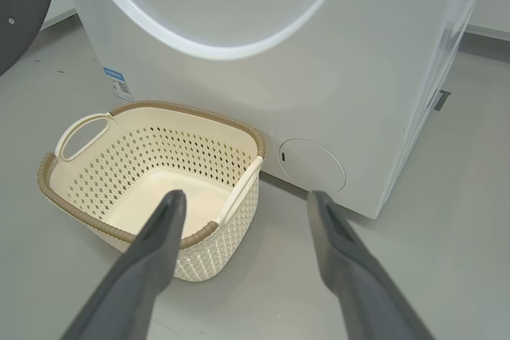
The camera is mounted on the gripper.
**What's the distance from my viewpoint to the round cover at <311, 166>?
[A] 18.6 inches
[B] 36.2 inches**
A

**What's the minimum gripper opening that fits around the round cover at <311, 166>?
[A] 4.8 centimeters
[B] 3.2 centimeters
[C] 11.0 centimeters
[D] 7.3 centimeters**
C

